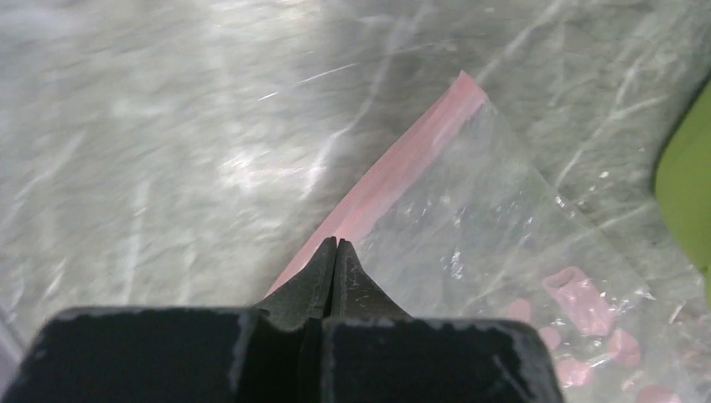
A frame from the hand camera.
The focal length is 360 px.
Query: Depth to the point at x=590, y=39, please.
Result: ~174 millimeters
Query: Tell me the distance from the viewpoint to the point at x=170, y=250.
Result: ~237 millimeters
Query: Please report the distance between the lens and the point at x=267, y=128.
Result: ~195 millimeters
